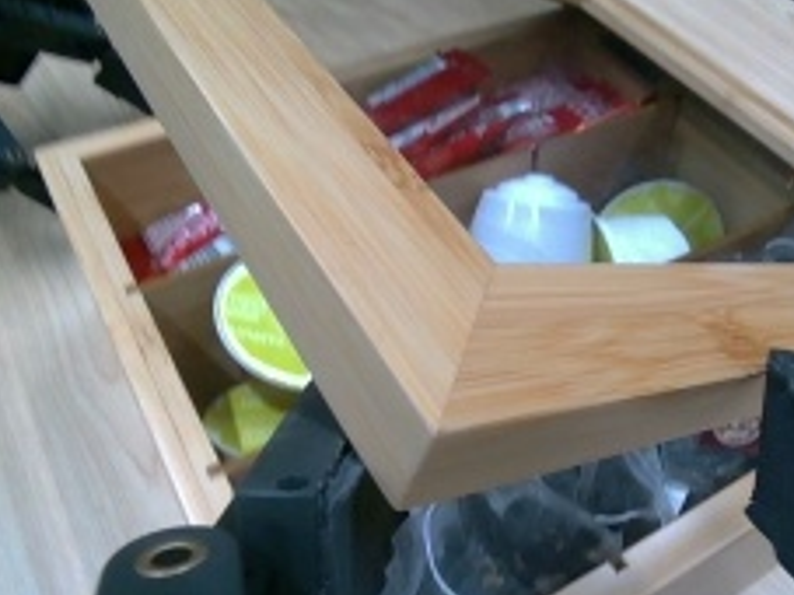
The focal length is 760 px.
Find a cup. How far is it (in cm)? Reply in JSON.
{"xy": [533, 218], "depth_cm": 24.7}
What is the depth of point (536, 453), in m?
0.086
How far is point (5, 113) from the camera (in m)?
0.380
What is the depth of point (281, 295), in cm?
9.1
